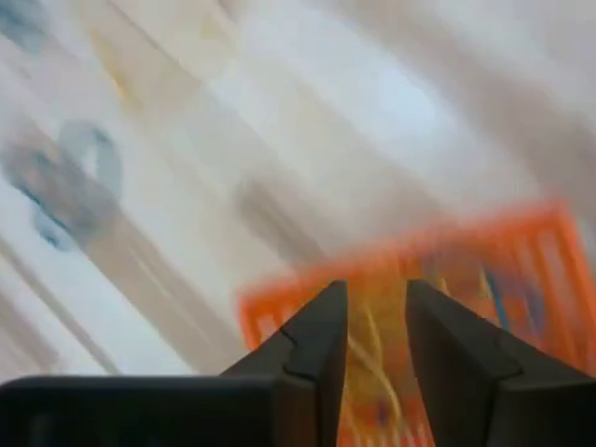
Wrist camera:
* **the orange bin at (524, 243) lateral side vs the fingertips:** Right
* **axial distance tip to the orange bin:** 10.4 centimeters
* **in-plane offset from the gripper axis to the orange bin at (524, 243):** Right by 8.9 centimeters; down by 3.0 centimeters
